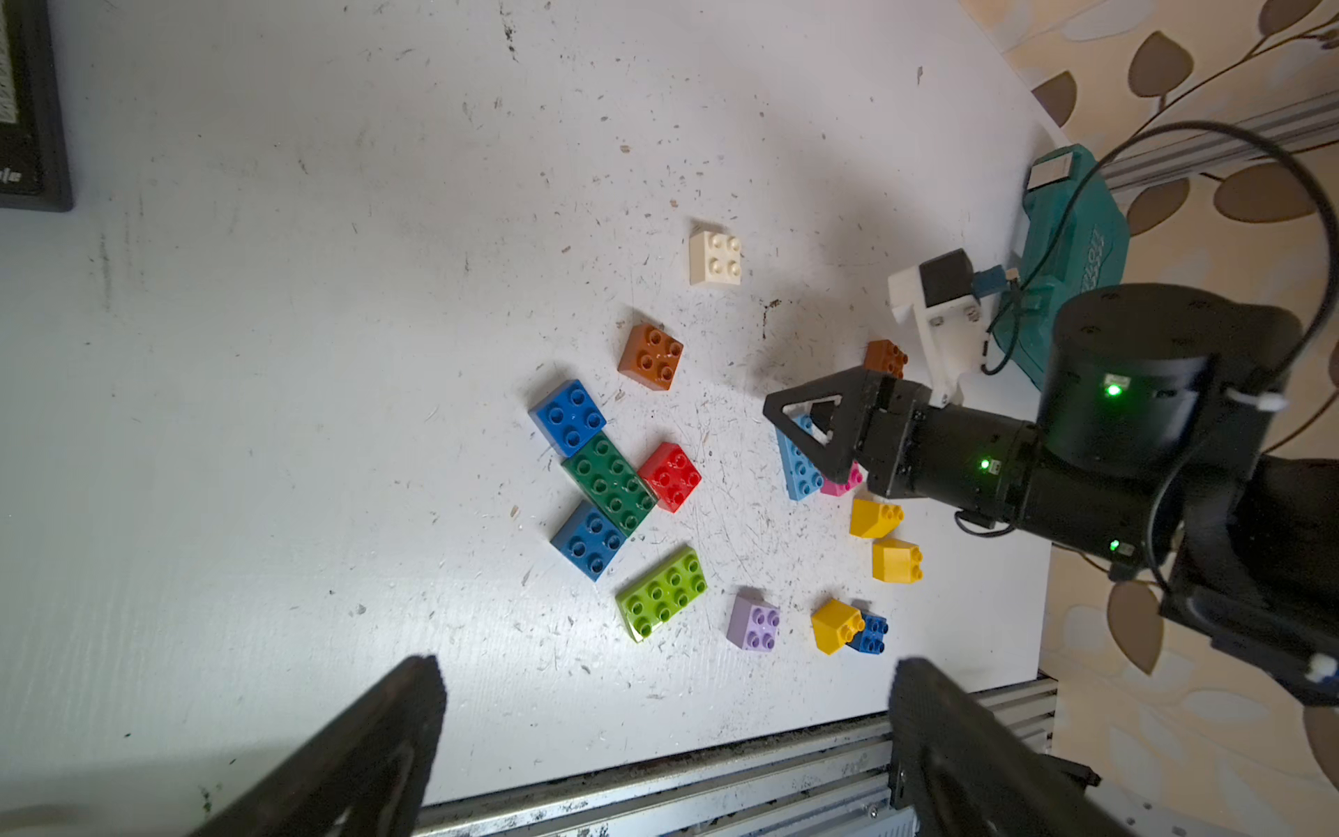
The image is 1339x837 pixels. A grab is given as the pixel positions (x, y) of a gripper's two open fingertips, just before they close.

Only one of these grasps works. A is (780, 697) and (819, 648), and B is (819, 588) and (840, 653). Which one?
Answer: B

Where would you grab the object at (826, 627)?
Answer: [[813, 649], [846, 599]]

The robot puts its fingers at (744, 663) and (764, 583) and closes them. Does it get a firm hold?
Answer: Yes

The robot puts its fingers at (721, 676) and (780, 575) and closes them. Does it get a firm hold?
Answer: Yes

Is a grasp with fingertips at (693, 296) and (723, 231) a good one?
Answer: Yes

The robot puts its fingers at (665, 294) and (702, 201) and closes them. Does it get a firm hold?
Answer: No

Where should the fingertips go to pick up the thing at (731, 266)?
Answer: [[692, 207], [727, 317]]

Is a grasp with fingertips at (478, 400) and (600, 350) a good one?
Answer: No

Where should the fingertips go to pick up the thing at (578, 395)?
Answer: [[529, 446], [598, 391]]

